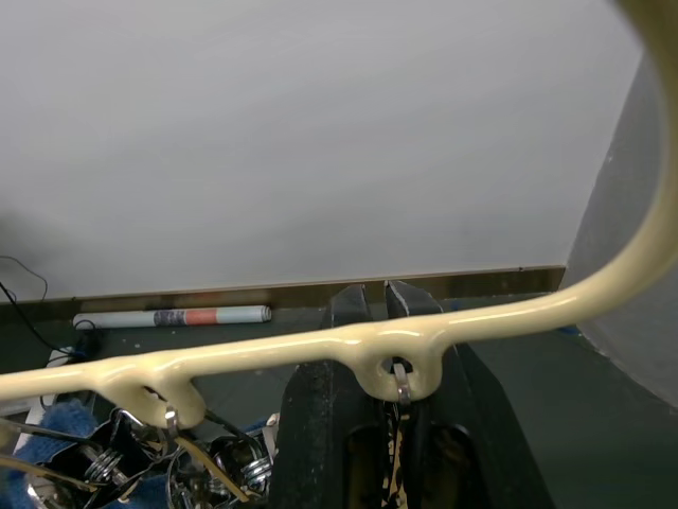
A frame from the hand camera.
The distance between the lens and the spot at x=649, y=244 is 6.0cm.
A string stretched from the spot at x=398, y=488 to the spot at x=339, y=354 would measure 2.5cm.
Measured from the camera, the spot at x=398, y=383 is 6.4cm away.
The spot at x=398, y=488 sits 6.7cm from the camera.
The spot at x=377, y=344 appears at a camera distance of 6.2cm.
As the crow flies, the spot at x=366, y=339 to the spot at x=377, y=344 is 0.2cm.
